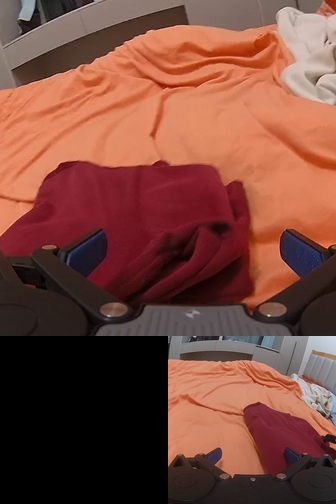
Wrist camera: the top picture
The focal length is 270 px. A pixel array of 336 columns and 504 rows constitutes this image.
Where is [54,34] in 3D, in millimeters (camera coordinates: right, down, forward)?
(-805, -916, 1597)

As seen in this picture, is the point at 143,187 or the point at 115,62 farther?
the point at 115,62

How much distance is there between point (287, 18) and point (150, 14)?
1.158 metres

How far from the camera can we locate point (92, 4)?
1.496 meters

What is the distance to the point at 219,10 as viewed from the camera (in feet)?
4.864

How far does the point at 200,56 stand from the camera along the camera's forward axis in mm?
713

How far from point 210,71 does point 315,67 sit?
0.975 ft

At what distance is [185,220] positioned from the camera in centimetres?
24.7

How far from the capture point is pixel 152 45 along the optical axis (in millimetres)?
785

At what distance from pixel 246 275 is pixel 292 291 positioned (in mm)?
122

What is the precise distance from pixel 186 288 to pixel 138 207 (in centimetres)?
12.0

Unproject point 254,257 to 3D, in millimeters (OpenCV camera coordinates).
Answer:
(76, 81, 226)

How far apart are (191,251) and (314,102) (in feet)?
0.943

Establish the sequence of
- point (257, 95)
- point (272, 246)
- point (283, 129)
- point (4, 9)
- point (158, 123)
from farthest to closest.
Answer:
point (4, 9) > point (158, 123) > point (257, 95) > point (283, 129) > point (272, 246)

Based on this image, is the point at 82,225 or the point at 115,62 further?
the point at 115,62

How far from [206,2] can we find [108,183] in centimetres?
158.9

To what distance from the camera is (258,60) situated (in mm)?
620

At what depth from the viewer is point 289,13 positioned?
28.29 inches

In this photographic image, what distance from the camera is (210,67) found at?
682 mm

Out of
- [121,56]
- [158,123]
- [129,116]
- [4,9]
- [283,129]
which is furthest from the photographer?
[4,9]

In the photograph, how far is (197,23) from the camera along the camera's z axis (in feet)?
5.061

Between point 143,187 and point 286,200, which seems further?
point 143,187

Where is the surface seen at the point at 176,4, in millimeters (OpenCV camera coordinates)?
(31, -1026, 1485)
